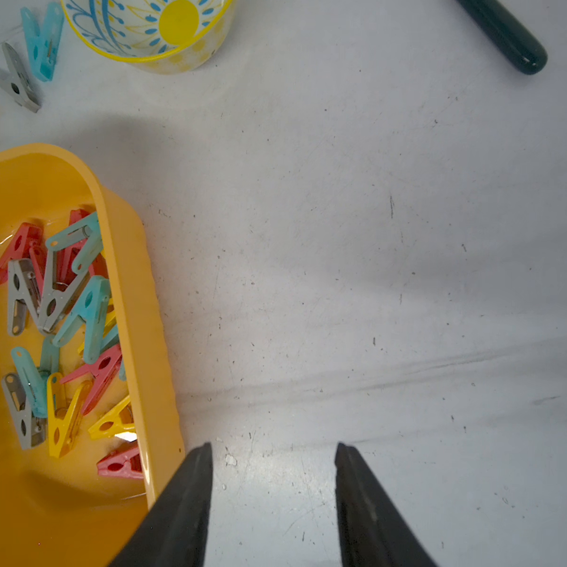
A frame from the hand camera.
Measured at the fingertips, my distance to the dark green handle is 10 inches.
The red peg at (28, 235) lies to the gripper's left.
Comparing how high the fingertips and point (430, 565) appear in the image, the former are higher.
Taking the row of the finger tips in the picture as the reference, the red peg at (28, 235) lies above it.
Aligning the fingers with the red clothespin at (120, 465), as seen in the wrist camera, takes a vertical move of 5 inches down.
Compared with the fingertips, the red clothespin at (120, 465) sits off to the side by 5 inches left.
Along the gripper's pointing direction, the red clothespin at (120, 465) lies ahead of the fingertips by 3 inches.
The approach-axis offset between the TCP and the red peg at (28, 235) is 7 inches.
